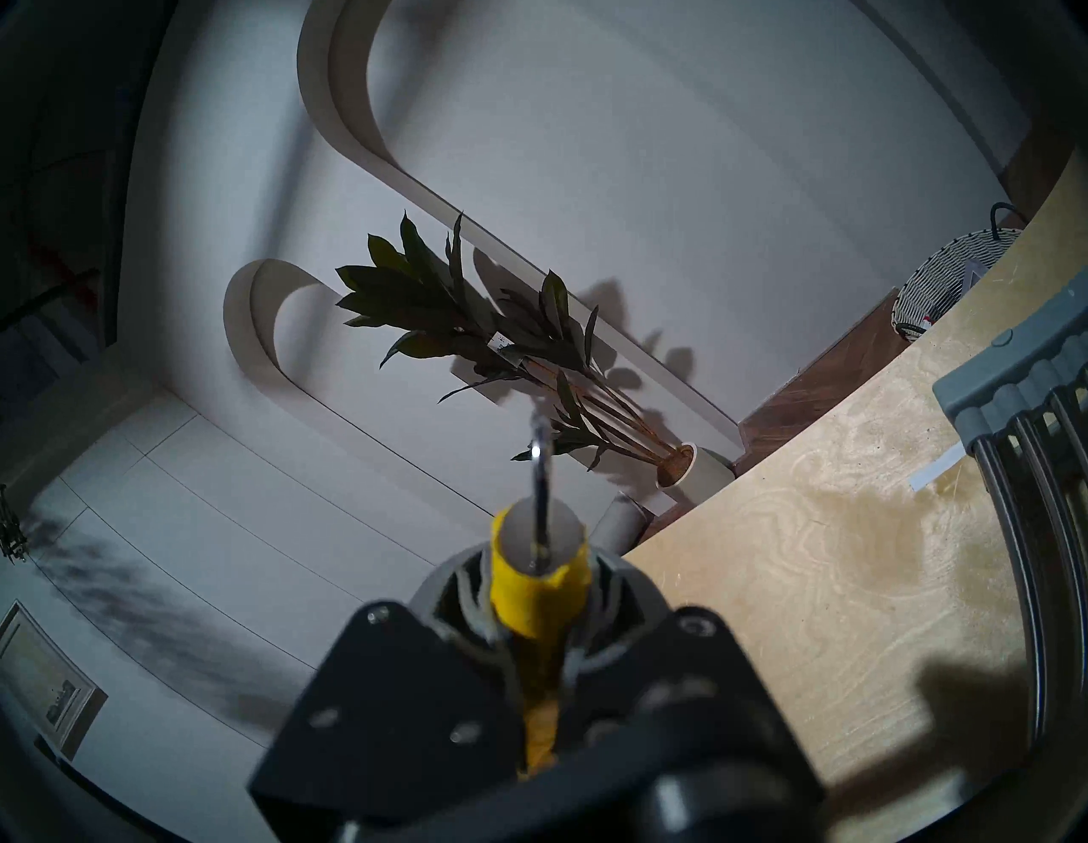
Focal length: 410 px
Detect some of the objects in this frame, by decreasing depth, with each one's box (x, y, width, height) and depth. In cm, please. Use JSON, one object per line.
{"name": "potted green plant", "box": [337, 214, 396, 290], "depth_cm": 139.9}
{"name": "white paper strip", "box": [488, 331, 36, 36], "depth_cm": 138.0}
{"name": "white paper strip", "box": [909, 441, 57, 52], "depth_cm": 20.1}

